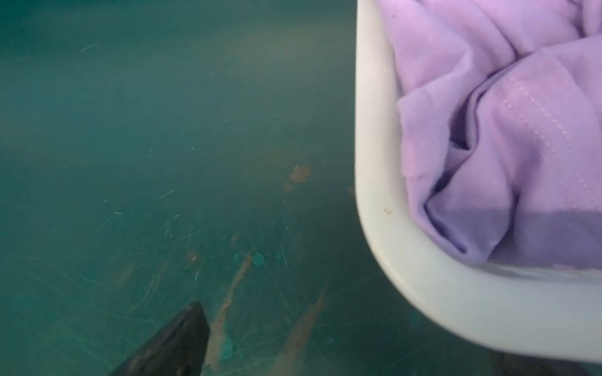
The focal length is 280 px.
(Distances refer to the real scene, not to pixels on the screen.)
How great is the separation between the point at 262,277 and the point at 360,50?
136mm

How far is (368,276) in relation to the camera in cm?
16.8

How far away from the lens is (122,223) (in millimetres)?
225

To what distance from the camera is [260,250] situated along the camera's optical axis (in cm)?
19.1

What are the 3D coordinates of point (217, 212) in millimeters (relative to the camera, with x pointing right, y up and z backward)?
(-57, -15, -210)

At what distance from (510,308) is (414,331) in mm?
94

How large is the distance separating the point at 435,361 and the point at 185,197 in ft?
0.613

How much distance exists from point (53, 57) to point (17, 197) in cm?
16.5

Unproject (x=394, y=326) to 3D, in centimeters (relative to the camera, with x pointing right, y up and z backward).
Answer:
(5.2, -7.0, -15.5)

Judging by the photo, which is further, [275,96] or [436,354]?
[275,96]

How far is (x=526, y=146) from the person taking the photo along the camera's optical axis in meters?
0.095

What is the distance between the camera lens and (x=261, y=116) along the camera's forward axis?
23.6cm

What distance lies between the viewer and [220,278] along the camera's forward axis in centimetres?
19.0

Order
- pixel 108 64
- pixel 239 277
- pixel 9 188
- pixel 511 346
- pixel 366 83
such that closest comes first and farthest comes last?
pixel 511 346, pixel 366 83, pixel 239 277, pixel 9 188, pixel 108 64

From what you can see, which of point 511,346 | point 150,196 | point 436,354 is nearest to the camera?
point 511,346

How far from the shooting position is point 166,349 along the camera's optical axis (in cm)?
8.4

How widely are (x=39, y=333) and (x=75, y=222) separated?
6.7 cm

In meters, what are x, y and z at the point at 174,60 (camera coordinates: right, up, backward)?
(-0.124, 0.120, -0.289)

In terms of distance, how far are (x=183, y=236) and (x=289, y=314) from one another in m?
0.090

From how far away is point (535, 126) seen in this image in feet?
0.301

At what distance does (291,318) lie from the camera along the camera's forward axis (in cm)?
17.1

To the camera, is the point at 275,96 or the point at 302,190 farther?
the point at 275,96

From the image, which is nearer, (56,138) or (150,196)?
(150,196)
